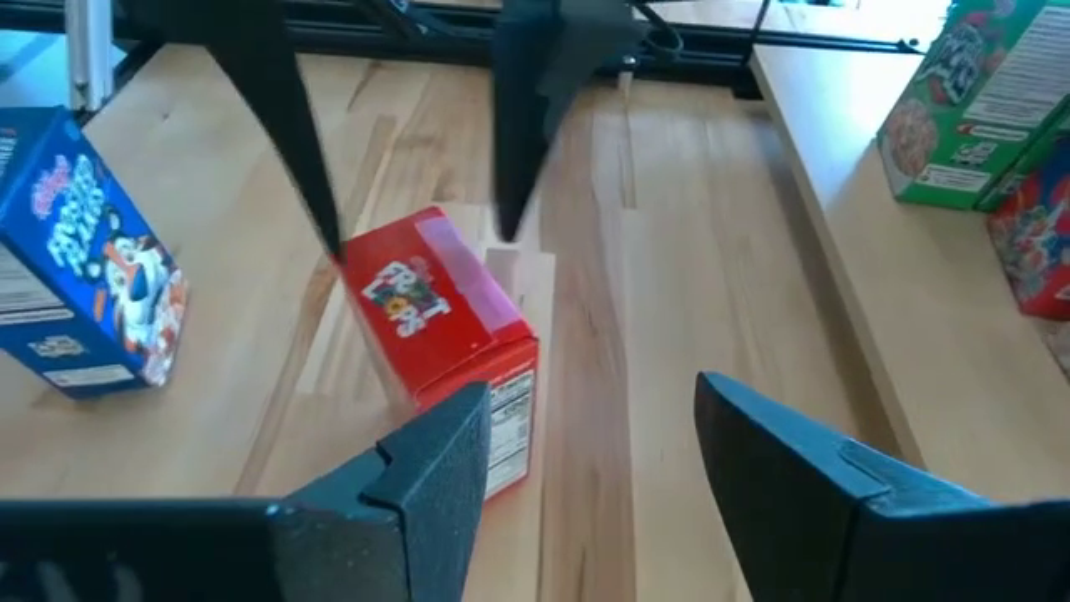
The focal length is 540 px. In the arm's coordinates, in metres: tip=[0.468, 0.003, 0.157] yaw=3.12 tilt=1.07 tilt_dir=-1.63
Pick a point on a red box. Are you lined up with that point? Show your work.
Red box: pixel (1030, 218)
Spot straight below the gripper: (548, 588)
Offset right in the image ≈ 0.253 m
Offset up in the image ≈ 0.161 m
Image right, in the arm's axes = (cos(yaw), sin(yaw)) = (cos(3.12), sin(3.12)) = (-1.000, 0.022)
Image up, in the arm's axes = (-sin(yaw), cos(yaw)) = (-0.022, -1.000)
Move = offset right × image right + offset up × image up = 0.253 × (-1.000, 0.022) + 0.161 × (-0.022, -1.000) = (-0.257, -0.155) m
Goal = tip + move = (0.468, 0.003) + (-0.257, -0.155) = (0.211, -0.152) m
Distance to move = √((-0.257)² + (-0.155)²) = 0.300 m
Lined up (within 0.02 m)? 0.300 ≥ 0.02, so no
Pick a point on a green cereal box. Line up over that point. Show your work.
Green cereal box: pixel (987, 91)
Spot straight below the gripper: (548, 588)
Offset right in the image ≈ 0.216 m
Offset up in the image ≈ 0.201 m
Image right, in the arm's axes = (cos(yaw), sin(yaw)) = (cos(3.12), sin(3.12)) = (-1.000, 0.022)
Image up, in the arm's axes = (-sin(yaw), cos(yaw)) = (-0.022, -1.000)
Move = offset right × image right + offset up × image up = 0.216 × (-1.000, 0.022) + 0.201 × (-0.022, -1.000) = (-0.220, -0.196) m
Goal = tip + move = (0.468, 0.003) + (-0.220, -0.196) = (0.248, -0.193) m
Distance to move = √((-0.220)² + (-0.196)²) = 0.295 m
Lined up already (within 0.02 m)? 0.295 ≥ 0.02, so no
